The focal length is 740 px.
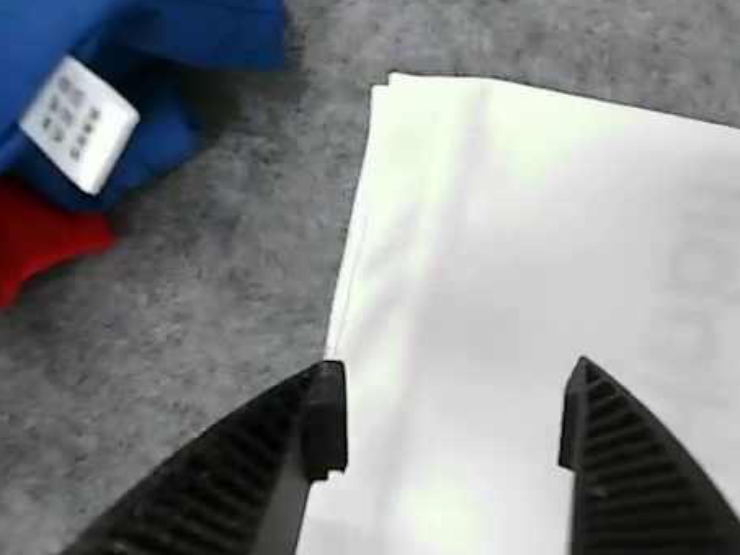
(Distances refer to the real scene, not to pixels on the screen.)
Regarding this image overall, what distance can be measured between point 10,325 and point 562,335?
0.116 metres

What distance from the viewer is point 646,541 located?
0.283 feet

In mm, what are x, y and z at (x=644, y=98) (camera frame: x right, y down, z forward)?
(57, -37, 153)

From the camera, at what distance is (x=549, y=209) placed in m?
0.156

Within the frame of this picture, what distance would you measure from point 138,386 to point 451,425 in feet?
0.220

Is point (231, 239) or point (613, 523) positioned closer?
point (613, 523)

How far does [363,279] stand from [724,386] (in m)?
0.081

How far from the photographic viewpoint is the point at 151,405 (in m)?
0.159

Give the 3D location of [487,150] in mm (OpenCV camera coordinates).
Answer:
(24, -26, 154)

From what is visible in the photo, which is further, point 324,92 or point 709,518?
point 324,92

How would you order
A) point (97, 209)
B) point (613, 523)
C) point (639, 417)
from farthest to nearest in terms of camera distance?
point (97, 209) → point (639, 417) → point (613, 523)

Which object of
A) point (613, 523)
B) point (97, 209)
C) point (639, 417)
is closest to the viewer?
point (613, 523)

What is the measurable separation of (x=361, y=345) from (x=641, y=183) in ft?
0.222

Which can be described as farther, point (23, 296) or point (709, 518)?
point (23, 296)

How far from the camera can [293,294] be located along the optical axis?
0.157 m

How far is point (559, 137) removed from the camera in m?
0.154

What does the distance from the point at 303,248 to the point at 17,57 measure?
6.8 cm

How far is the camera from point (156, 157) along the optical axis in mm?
141

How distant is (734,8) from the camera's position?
152mm

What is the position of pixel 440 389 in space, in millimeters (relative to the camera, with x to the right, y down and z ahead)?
(15, 24, 160)

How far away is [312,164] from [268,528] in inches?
3.17

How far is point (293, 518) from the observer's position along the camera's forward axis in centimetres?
10.7

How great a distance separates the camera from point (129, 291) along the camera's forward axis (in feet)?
0.512
